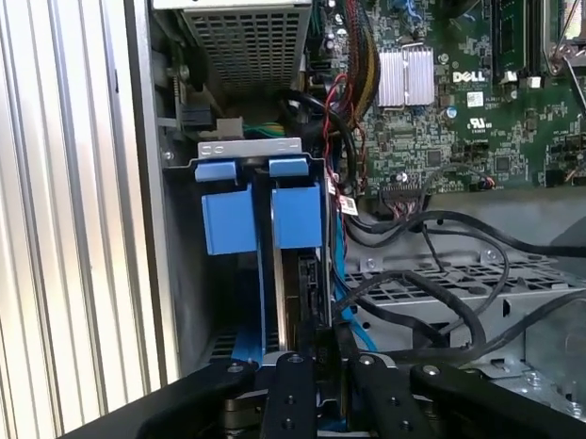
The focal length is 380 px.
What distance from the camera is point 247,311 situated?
0.29m

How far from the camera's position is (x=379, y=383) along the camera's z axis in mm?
98

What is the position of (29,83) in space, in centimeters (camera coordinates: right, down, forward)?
(-21.1, -10.9, 29.6)

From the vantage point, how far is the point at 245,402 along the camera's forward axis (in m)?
0.10

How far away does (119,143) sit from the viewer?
0.998 feet

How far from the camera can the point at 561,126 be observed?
1.020 ft

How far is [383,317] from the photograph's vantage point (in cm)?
22.3

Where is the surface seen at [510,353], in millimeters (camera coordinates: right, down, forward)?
(138, 86, 235)

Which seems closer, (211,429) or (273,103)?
(211,429)

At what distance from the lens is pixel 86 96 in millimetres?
300

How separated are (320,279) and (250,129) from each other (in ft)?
0.33

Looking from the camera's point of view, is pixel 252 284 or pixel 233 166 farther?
pixel 252 284

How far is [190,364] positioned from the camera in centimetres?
18.6

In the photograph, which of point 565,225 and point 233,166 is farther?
point 565,225

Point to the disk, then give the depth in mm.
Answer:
(298,229), 163 mm

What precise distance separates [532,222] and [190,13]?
12.64 inches

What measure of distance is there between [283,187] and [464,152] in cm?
20.7

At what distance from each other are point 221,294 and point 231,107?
141 mm
